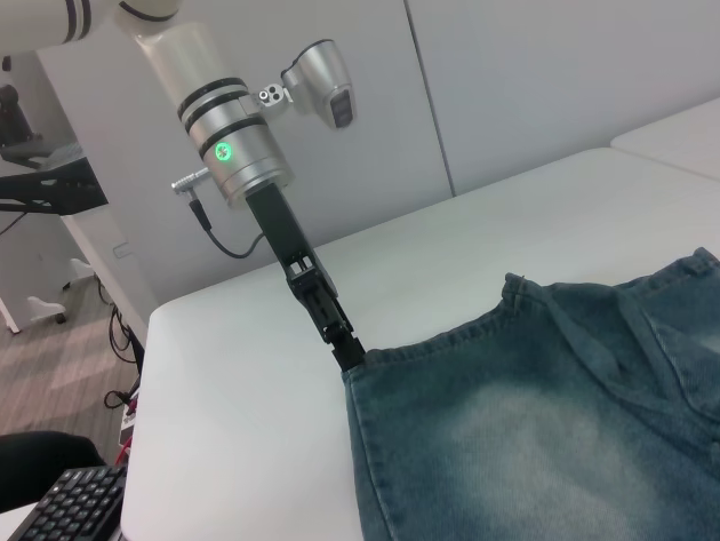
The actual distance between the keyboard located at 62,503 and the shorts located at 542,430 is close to 35.6cm.
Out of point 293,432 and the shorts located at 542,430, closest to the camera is the shorts located at 542,430.
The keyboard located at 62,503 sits 52.3cm from the camera.
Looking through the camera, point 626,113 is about 85.8cm away.
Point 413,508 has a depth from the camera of 39.8cm.
